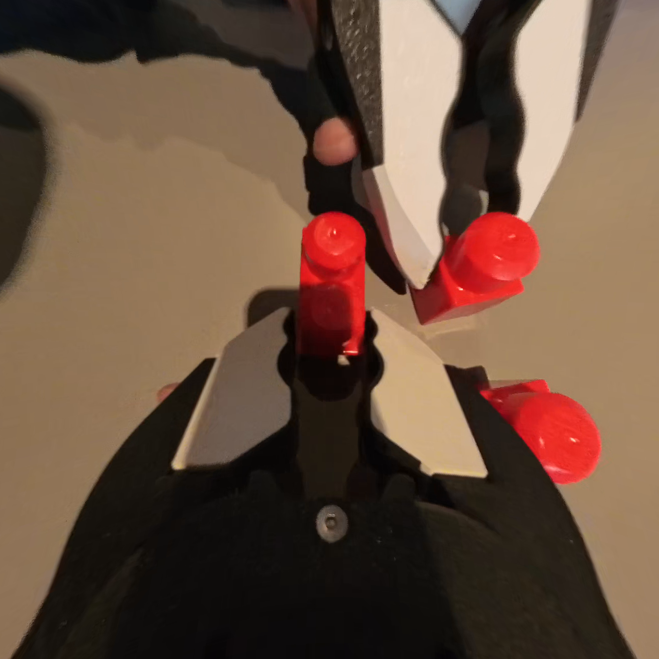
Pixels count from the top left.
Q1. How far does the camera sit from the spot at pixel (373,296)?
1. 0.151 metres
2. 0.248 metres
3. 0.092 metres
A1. 1.

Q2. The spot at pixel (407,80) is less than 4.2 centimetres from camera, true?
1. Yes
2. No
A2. 2.

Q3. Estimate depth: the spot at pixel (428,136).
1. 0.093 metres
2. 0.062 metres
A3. 1.

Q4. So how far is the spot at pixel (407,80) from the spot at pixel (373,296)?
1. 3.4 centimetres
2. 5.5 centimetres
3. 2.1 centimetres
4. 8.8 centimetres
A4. 4.

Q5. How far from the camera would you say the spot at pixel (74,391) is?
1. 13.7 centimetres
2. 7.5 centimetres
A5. 1.

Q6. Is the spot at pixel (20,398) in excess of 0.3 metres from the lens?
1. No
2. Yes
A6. 1.

